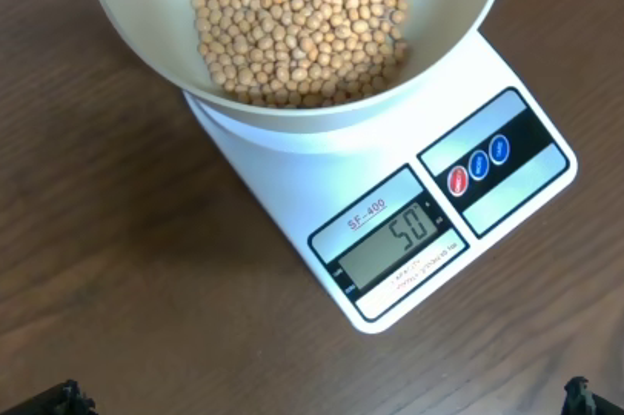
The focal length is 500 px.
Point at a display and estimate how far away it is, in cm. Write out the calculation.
Location: (408, 229)
Opposite edges: (348, 274), (427, 215)
Size in the image = √((427 - 348)² + (274 - 215)²) = 99 px
True size ≈ 5.1 cm
Depth = focal length · true size / size in the image = 500 · 5.1 / 99 = 25.8 cm
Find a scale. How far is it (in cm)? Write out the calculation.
Location: (404, 189)
Opposite edges: (275, 220), (496, 53)
Size in the image = √((496 - 275)² + (220 - 53)²) = 277 px
True size ≈ 15.1 cm
Depth = focal length · true size / size in the image = 500 · 15.1 / 277 = 27.3 cm
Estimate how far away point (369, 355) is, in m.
0.265
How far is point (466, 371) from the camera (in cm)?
26.4
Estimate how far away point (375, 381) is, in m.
0.263
